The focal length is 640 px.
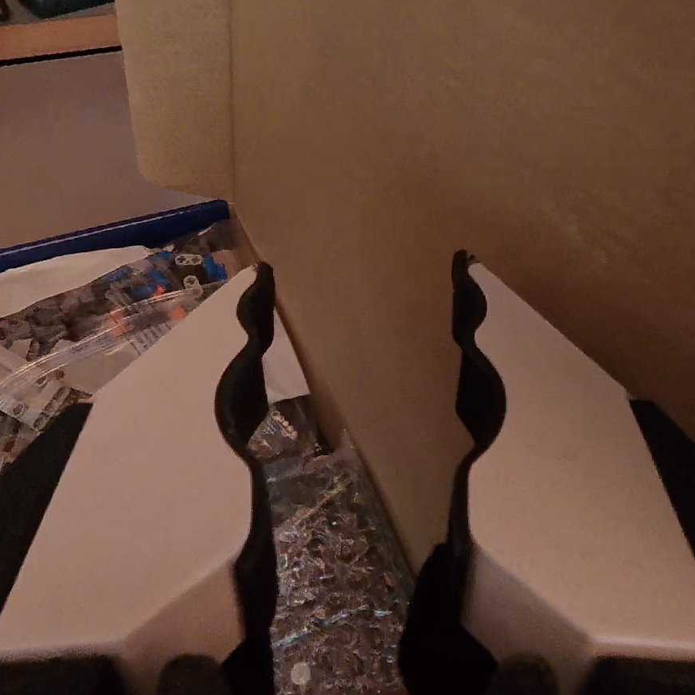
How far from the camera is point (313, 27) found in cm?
21.8

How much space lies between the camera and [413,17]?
15.9 cm

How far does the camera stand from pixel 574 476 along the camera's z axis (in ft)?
0.26

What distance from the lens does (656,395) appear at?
0.12 meters

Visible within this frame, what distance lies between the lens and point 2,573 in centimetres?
7.0

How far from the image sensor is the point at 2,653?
0.06m

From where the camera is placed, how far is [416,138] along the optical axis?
173 mm
